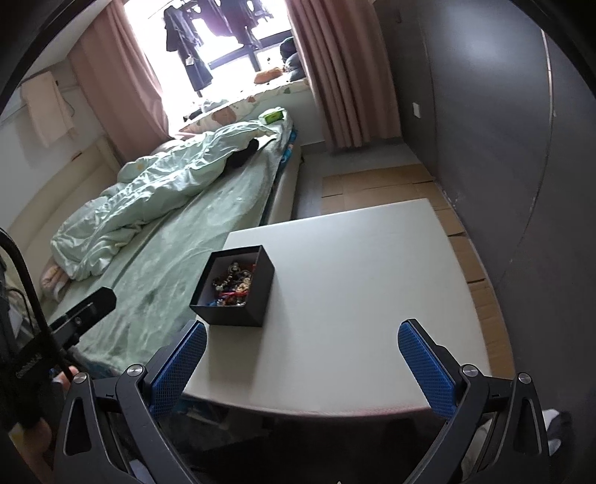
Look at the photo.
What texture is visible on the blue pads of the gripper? The blue pads have a fine, regular texture of small repeated marks.
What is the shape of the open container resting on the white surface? The container is a shallow box with four straight sides.
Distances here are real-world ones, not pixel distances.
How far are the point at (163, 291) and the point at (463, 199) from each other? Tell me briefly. Best guess: 1.119 m.
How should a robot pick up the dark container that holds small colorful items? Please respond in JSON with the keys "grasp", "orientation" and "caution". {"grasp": "Hold the container firmly by two opposite outer sides.", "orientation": "Keep it level with the open side facing up.", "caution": "Move slowly so that the small items do not spill."}
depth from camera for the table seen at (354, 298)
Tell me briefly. Estimated at 0.311 m.
